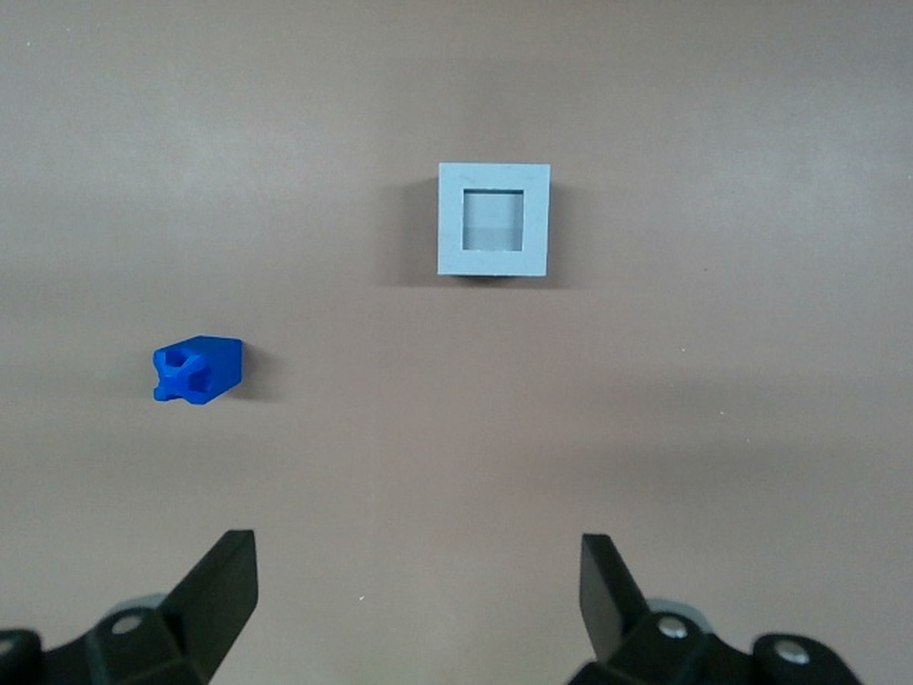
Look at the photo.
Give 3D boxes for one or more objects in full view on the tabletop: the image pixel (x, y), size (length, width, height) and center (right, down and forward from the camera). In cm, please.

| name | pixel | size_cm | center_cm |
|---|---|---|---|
| blue plastic block | [197, 370] | [5.1, 4.9, 9.2] | [-23.6, 2.2, 51.0] |

